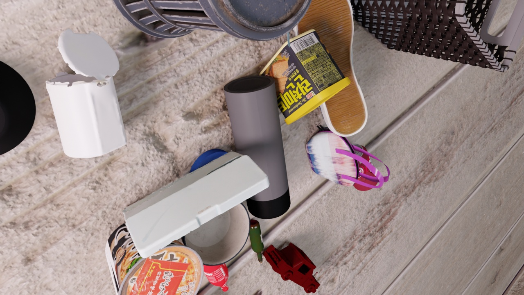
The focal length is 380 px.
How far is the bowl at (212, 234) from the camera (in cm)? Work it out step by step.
Endpoints: (185, 245), (246, 208)
True size: about 11.8 cm
Apparent size = sqrt((246 - 185)^2 + (245 - 208)^2) = 71 px
Distance from the camera = focal length * true size / apparent size = 380 * 11.8 / 71 = 63.2 cm
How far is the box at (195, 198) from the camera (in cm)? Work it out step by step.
Endpoints: (131, 236), (256, 164)
True size: about 20.9 cm
Apparent size = sqrt((256 - 131)^2 + (236 - 164)^2) = 144 px
Distance from the camera = focal length * true size / apparent size = 380 * 20.9 / 144 = 55.2 cm
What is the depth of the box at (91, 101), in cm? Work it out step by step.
Endpoints: (69, 29), (82, 158)
True size: about 15.7 cm
Apparent size = sqrt((82 - 69)^2 + (158 - 29)^2) = 130 px
Distance from the camera = focal length * true size / apparent size = 380 * 15.7 / 130 = 45.9 cm
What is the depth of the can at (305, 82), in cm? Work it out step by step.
Endpoints: (285, 121), (348, 77)
True size: about 12.5 cm
Apparent size = sqrt((348 - 285)^2 + (121 - 77)^2) = 77 px
Distance from the camera = focal length * true size / apparent size = 380 * 12.5 / 77 = 61.7 cm
